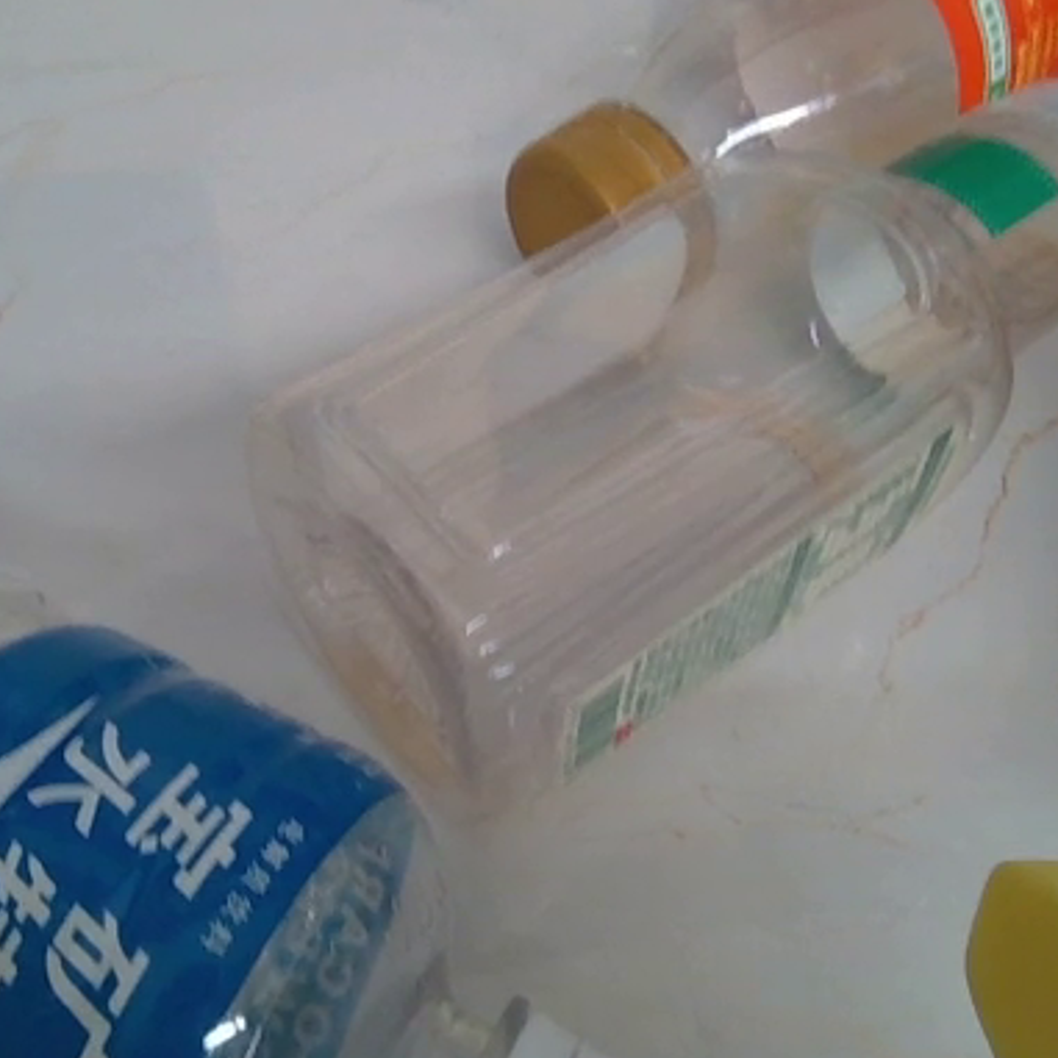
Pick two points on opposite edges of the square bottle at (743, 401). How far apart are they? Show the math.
True span ~ 6.9 cm
Endpoints: (637, 204), (840, 581)
Span in the image = sqrt((840 - 637)**2 + (581 - 204)**2) = 428 px
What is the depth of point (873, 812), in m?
0.160
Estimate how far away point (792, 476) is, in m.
0.147
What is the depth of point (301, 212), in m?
0.252
